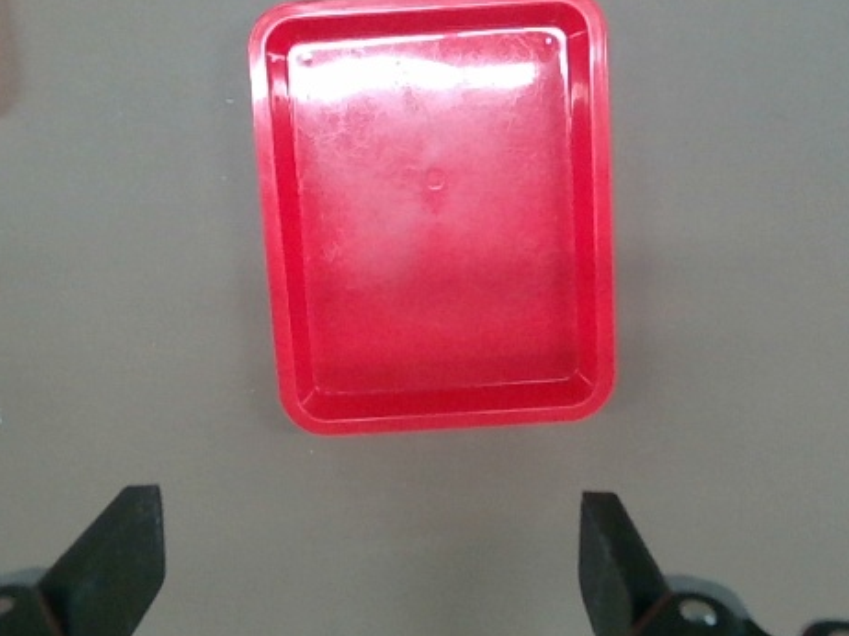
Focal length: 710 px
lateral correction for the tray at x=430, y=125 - right by 1.9 centimeters
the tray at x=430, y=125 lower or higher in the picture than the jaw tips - higher
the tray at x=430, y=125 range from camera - 55.9 centimeters
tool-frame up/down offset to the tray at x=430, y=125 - up by 10.8 centimeters
